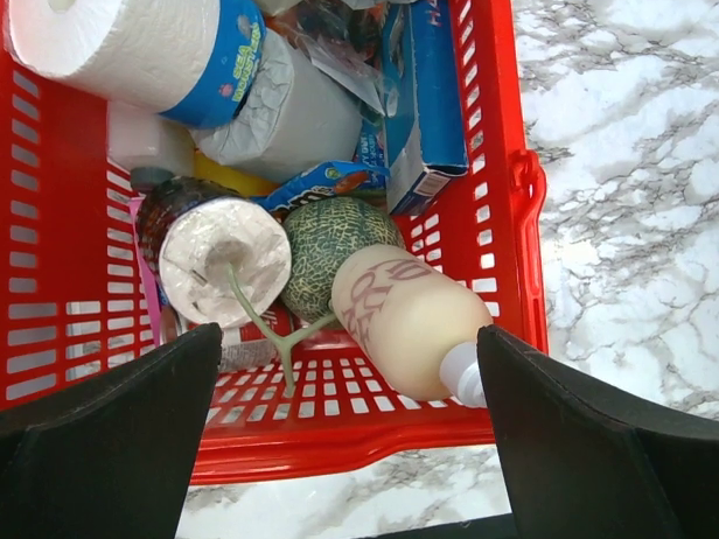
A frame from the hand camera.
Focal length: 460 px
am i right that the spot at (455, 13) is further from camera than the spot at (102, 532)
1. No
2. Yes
2.
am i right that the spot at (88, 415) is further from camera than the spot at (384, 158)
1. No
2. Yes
1.
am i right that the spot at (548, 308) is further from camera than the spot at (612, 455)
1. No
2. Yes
2.
